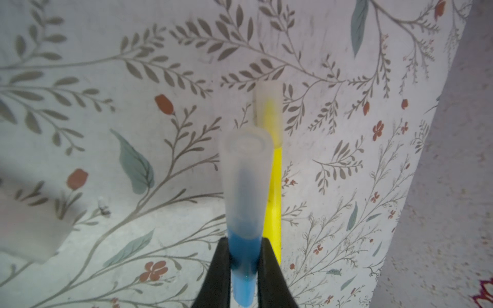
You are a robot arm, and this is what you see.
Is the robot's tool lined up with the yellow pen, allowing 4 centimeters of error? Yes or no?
no

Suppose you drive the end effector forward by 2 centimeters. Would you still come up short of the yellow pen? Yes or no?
yes

